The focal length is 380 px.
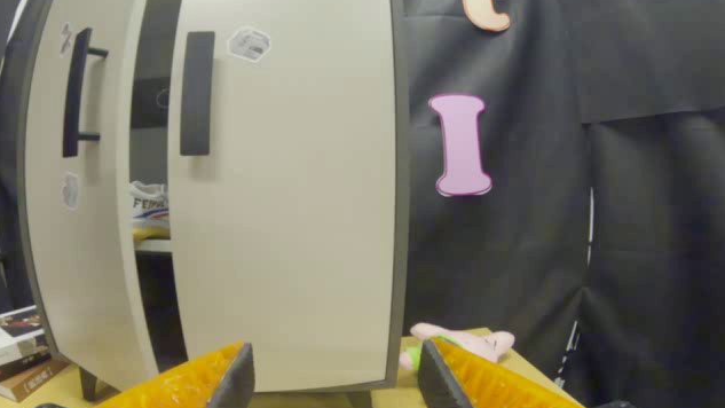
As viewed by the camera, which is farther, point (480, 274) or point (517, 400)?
point (480, 274)

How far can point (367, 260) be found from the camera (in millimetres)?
415

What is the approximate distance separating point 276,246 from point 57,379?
0.569 metres

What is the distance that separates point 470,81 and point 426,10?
0.277 m

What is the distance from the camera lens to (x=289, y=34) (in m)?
0.361

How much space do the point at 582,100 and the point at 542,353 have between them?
3.110 feet

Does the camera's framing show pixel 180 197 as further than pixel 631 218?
No

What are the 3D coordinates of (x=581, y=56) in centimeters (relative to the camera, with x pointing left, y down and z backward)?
(-69.8, -51.5, -91.4)

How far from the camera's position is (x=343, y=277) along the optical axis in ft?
1.333

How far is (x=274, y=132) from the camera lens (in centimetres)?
36.6

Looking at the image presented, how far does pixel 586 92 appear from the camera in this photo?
928 mm

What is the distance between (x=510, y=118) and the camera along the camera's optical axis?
38.16 inches

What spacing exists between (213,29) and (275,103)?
0.121 metres

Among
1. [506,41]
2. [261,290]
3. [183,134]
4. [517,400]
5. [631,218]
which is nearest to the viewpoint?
[517,400]

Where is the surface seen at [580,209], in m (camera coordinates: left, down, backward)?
(-0.681, 0.017, -1.001)

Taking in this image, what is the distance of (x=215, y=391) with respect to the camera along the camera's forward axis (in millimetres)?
99

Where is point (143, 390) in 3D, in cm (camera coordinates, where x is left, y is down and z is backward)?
(6.8, 6.8, -8.8)

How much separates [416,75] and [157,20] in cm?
66.6

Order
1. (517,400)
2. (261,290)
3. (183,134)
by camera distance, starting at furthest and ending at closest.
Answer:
(261,290) → (183,134) → (517,400)

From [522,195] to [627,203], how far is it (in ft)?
1.082

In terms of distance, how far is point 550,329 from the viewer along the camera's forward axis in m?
1.057

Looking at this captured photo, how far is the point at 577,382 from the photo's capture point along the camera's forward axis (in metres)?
1.000

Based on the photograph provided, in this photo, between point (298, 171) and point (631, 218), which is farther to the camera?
point (631, 218)
